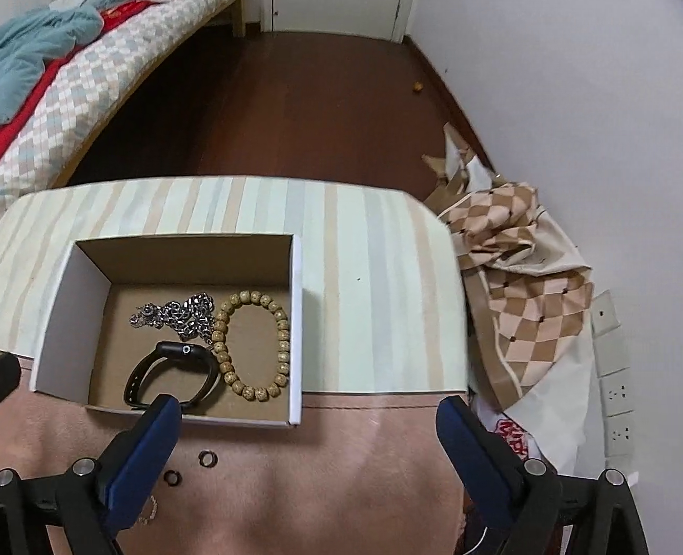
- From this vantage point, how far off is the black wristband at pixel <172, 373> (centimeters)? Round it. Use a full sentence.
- The camera's distance to the black wristband at pixel <172, 373> comes out to 22cm.
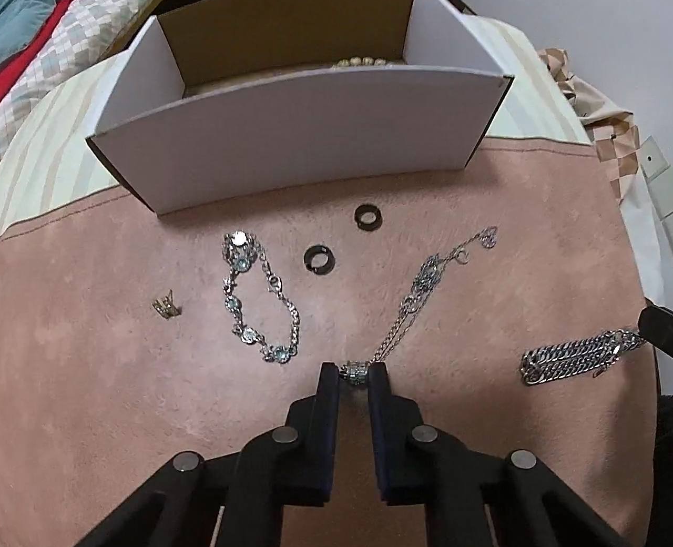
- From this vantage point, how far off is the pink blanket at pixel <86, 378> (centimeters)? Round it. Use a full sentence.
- The camera's distance to the pink blanket at pixel <86, 378> comes out to 13cm.
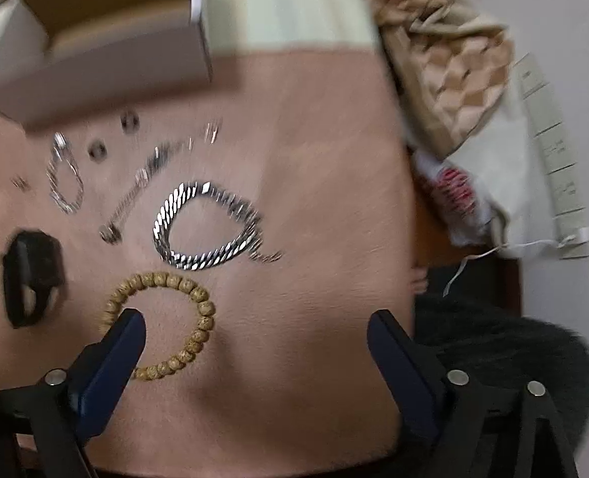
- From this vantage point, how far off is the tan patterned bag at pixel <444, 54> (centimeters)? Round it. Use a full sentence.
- The camera's distance to the tan patterned bag at pixel <444, 54> comes out to 52cm.
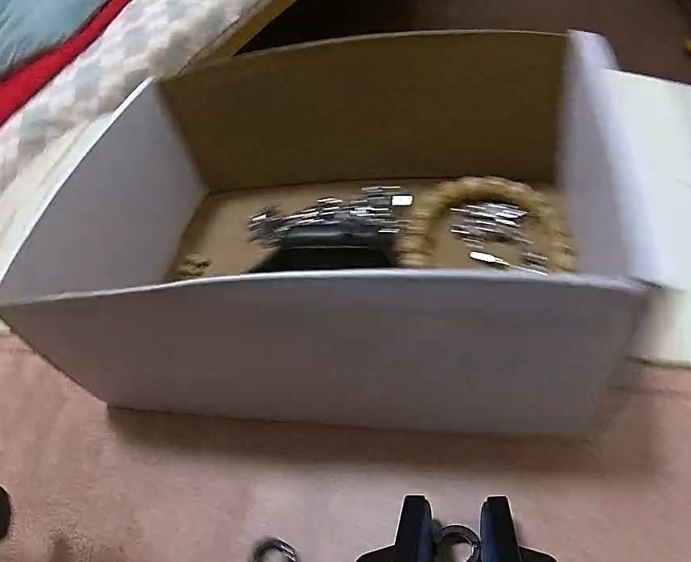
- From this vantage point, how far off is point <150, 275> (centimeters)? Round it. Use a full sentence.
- The camera's distance to point <150, 275> comes out to 20cm.
